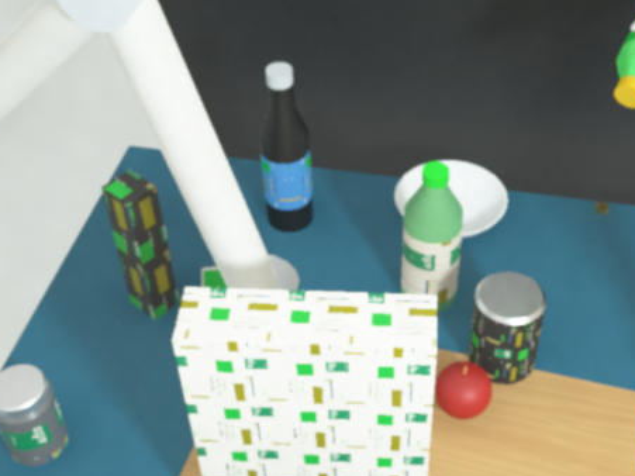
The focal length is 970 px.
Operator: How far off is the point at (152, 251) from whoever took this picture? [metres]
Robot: About 1.09 m
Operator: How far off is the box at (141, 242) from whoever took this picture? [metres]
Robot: About 1.07 m
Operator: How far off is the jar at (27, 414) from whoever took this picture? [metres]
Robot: About 0.96 m
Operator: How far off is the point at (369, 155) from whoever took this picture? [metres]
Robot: About 1.48 m
